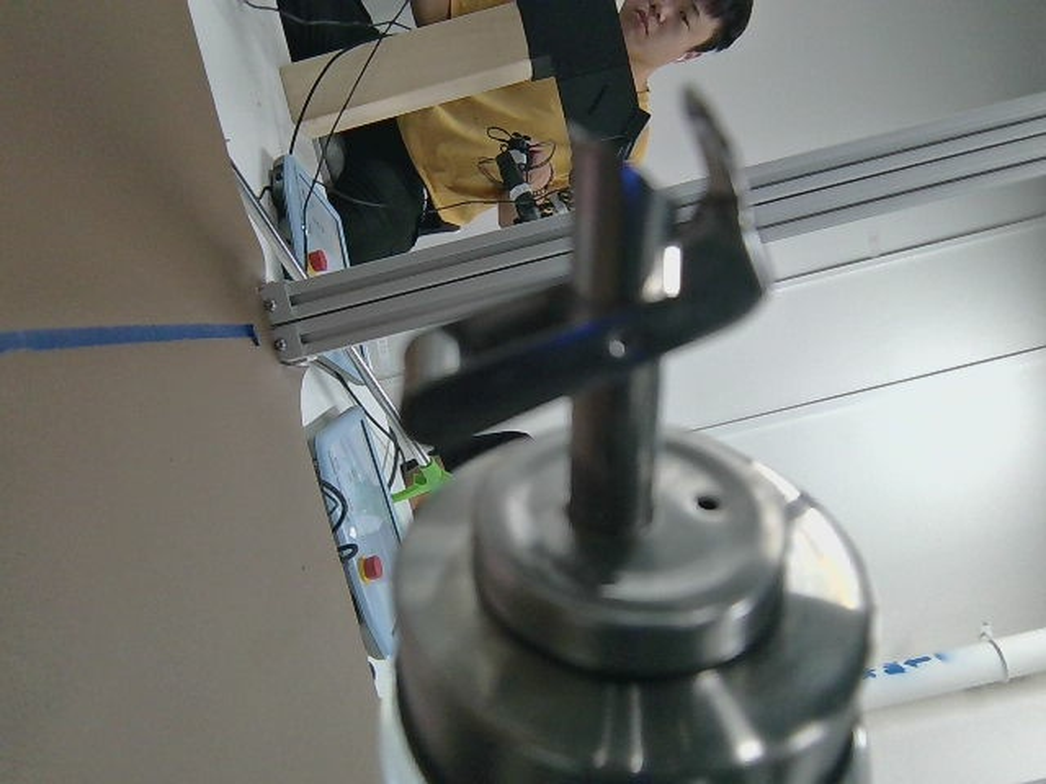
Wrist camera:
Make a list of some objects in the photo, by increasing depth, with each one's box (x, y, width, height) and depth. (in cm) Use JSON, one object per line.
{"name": "metal rod", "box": [569, 142, 90, 394], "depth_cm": 13.7}
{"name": "blue tape strip", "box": [0, 323, 258, 31], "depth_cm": 36.1}
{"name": "aluminum extrusion beam", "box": [263, 93, 783, 268], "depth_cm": 57.5}
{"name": "metal rod", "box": [230, 160, 76, 121], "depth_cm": 88.4}
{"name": "red emergency stop button", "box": [358, 555, 26, 26], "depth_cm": 91.8}
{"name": "blue control box", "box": [314, 407, 86, 251], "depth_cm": 98.1}
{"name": "wooden board", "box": [281, 3, 252, 134], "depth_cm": 120.8}

